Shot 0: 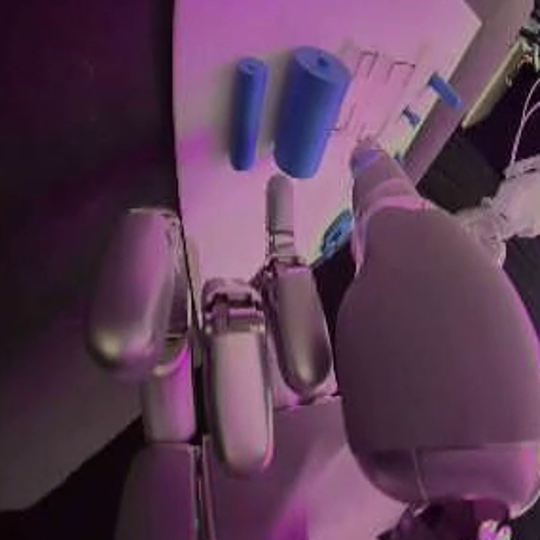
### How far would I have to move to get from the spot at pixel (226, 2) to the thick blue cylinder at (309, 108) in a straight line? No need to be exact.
~6 cm

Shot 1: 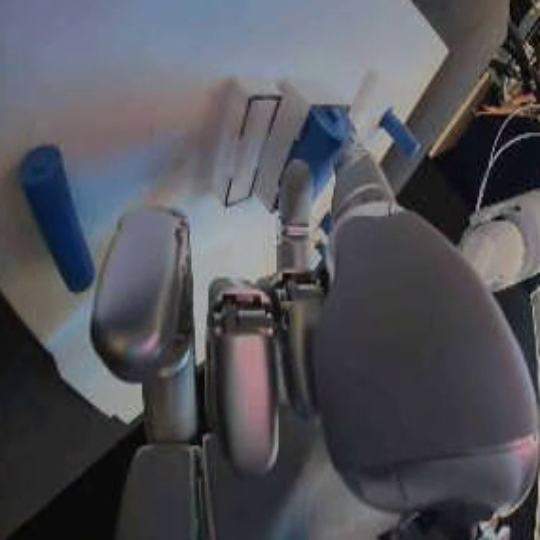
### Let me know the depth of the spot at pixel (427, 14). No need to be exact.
Close to 14 cm.

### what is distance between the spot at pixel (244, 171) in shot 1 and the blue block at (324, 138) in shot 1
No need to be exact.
Somewhere around 4 cm.

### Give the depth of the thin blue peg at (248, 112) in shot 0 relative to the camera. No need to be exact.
The thin blue peg at (248, 112) in shot 0 sits about 11 cm away.

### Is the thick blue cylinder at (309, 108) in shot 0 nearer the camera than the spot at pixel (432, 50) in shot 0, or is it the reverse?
That's the thick blue cylinder at (309, 108) in shot 0.

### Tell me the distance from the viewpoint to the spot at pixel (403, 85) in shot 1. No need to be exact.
I'd estimate 20 cm.

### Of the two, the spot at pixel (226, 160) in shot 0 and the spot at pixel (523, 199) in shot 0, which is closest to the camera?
Should be the spot at pixel (226, 160) in shot 0.

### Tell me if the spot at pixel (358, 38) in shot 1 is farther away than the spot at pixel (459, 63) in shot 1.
No.

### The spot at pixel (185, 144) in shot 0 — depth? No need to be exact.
Its depth is about 12 cm.

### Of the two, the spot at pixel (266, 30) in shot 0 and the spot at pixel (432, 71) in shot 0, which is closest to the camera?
Looks like the spot at pixel (266, 30) in shot 0.

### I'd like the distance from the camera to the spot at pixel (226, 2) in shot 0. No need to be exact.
Roughly 8 cm.

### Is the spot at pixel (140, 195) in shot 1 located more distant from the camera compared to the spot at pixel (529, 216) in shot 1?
No.

